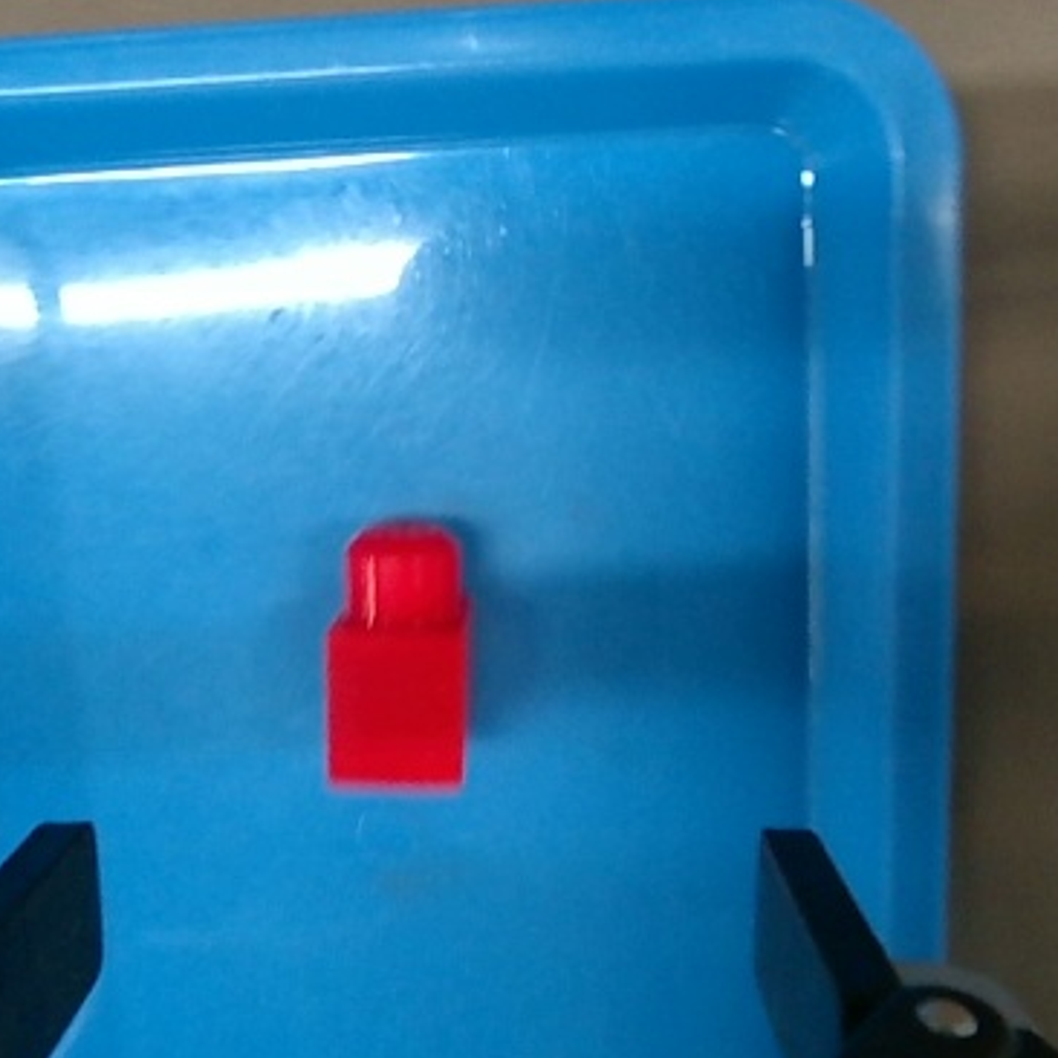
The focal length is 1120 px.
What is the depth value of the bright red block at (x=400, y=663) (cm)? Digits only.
24.7

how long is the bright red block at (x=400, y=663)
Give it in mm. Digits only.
60

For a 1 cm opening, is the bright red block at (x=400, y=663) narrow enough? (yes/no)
no

